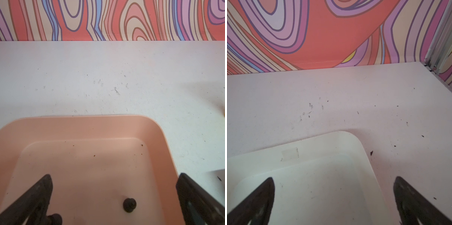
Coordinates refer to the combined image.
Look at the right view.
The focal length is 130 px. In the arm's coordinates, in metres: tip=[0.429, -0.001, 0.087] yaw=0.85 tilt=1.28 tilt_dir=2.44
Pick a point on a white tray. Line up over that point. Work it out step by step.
White tray: pixel (335, 143)
Where the gripper would land: (336, 208)
Offset right in the image ≈ 0.001 m
Offset up in the image ≈ 0.067 m
Image right, in the arm's axes = (cos(yaw), sin(yaw)) = (cos(0.85), sin(0.85)) = (0.660, 0.751)
Image up, in the arm's axes = (-sin(yaw), cos(yaw)) = (-0.751, 0.660)
Move = offset right · image right + offset up · image up = 0.001 · (0.660, 0.751) + 0.067 · (-0.751, 0.660) = (-0.050, 0.045) m
New position = tip + move = (0.429, -0.001) + (-0.050, 0.045) = (0.379, 0.044) m
Distance to move = √((-0.050)² + 0.045²) = 0.067 m
Lined up already (within 0.02 m)? 0.067 ≥ 0.02, so no
